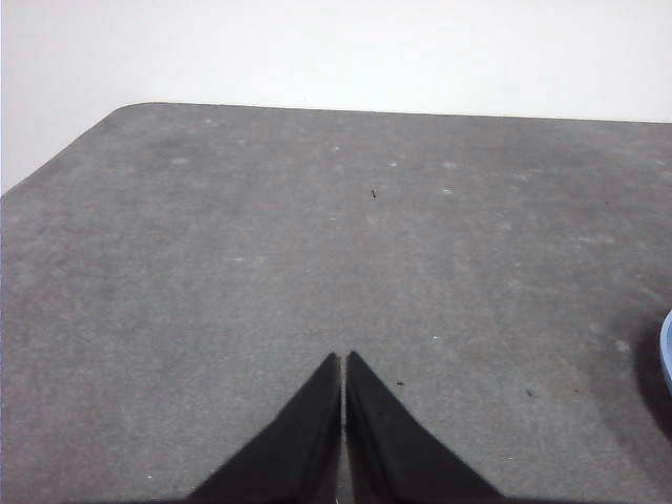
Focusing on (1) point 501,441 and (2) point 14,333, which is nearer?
(1) point 501,441

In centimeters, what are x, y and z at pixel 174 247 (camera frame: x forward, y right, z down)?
(37.8, -13.4, -0.4)

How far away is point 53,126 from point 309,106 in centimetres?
37.0

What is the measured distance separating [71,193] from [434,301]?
1.135ft

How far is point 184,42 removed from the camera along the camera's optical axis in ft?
2.107

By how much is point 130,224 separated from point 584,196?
0.437 meters

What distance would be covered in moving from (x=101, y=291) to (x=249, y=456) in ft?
0.963

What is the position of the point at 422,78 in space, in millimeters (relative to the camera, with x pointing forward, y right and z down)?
(681, 112, -249)

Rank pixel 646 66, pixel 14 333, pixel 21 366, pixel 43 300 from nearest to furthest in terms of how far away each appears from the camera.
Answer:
pixel 21 366 < pixel 14 333 < pixel 43 300 < pixel 646 66

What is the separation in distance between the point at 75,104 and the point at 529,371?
2.258ft

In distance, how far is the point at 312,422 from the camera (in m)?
0.087

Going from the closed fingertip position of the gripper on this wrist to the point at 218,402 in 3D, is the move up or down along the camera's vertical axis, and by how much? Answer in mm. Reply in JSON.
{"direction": "down", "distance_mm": 50}

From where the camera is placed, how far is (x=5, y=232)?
1.264 ft

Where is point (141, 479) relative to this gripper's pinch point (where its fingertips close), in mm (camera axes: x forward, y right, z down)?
(94, -93, 73)

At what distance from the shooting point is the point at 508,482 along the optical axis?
0.224m

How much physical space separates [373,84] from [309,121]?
11.0cm

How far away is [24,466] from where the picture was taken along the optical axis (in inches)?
8.62

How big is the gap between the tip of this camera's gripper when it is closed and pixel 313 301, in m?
0.207

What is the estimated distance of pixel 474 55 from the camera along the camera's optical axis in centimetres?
66.8

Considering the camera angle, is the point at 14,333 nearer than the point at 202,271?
Yes

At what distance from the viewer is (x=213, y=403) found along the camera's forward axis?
254mm

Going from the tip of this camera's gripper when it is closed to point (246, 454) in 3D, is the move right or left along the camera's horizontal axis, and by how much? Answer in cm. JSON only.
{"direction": "left", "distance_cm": 1.7}

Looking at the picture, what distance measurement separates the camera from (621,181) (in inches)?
20.92

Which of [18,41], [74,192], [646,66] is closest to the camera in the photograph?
[74,192]

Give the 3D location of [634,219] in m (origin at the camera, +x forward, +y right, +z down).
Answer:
(0.454, 0.275, -0.031)

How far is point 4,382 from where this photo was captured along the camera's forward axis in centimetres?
25.9

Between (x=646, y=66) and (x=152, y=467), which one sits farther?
(x=646, y=66)
